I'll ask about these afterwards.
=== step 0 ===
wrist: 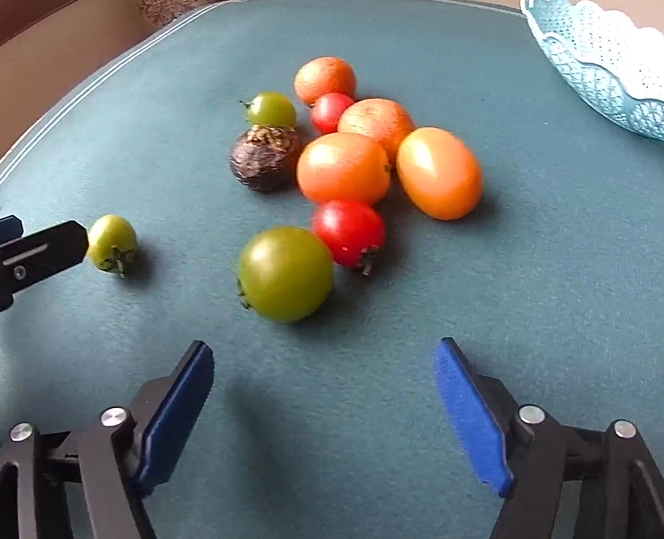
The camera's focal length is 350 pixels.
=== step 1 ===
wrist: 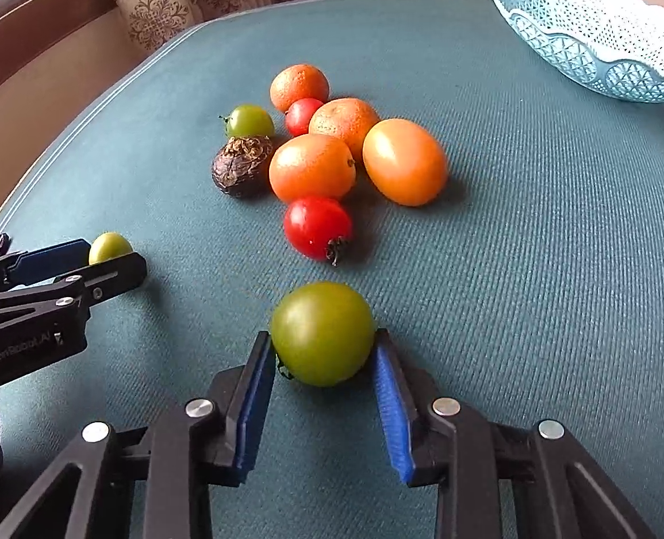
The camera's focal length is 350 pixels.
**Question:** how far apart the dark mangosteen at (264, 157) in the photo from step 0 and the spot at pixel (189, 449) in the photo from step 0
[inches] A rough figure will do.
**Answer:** Somewhere around 5 inches.

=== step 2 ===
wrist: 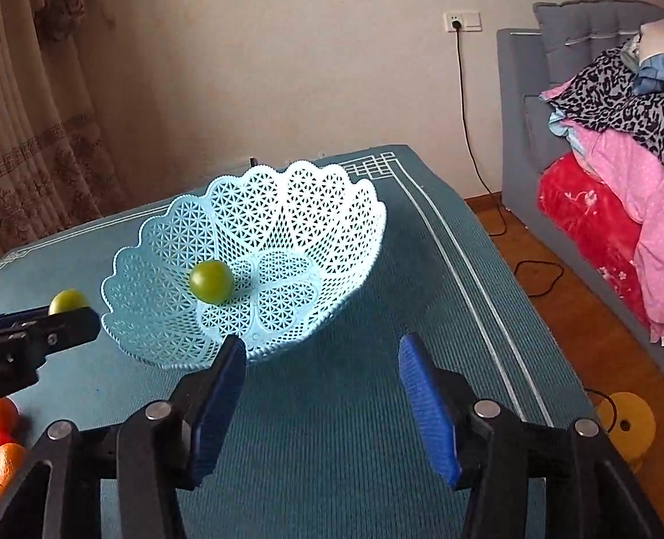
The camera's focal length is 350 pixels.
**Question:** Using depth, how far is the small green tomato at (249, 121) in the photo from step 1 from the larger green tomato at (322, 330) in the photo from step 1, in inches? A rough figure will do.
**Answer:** Roughly 6 inches.

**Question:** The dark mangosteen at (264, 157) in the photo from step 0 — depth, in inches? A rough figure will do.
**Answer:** Approximately 7 inches.

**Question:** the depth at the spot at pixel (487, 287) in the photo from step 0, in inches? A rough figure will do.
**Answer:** Approximately 5 inches.

